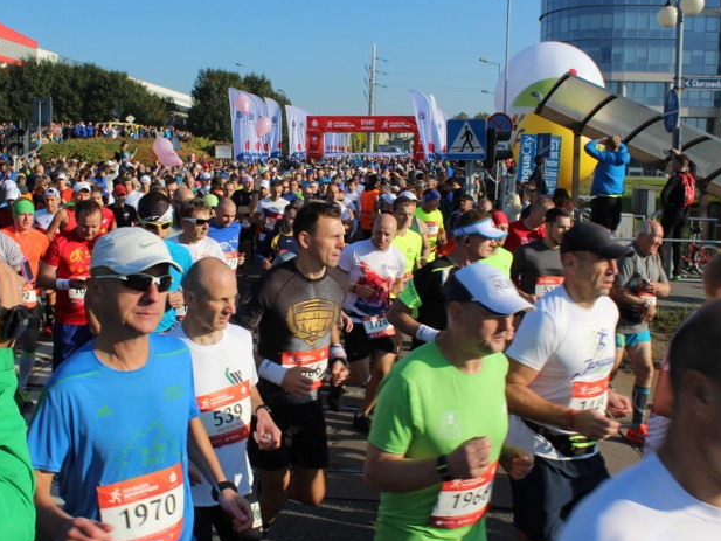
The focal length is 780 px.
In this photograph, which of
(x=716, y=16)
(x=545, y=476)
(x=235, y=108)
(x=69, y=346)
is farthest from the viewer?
(x=716, y=16)

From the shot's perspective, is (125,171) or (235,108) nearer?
(125,171)

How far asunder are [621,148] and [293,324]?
33.2ft

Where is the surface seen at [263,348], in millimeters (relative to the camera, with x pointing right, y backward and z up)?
(-597, -4740, -481)

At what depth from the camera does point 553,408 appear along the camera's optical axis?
3572 mm

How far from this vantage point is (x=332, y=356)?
4980 mm

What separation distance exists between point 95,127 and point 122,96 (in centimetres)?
1832

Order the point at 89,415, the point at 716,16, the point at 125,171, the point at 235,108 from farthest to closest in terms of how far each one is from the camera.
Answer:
the point at 716,16
the point at 235,108
the point at 125,171
the point at 89,415

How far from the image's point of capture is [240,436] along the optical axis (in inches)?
146

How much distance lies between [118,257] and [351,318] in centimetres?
401

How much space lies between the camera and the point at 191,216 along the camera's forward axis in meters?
6.70

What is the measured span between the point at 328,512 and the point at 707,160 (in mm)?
13979

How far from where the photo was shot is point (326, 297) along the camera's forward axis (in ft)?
15.9

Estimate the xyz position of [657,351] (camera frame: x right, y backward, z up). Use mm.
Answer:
(3562, -9619, -971)

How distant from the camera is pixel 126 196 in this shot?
13.8 m

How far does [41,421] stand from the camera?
247cm

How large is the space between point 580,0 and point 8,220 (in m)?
81.0

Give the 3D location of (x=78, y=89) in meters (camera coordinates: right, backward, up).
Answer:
(-25.23, -67.94, 16.24)

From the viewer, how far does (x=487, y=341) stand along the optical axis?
2.95 metres

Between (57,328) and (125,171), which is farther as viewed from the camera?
(125,171)

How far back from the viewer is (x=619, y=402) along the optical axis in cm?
380

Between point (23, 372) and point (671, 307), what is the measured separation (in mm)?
8990

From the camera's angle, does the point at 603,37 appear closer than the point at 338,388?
No
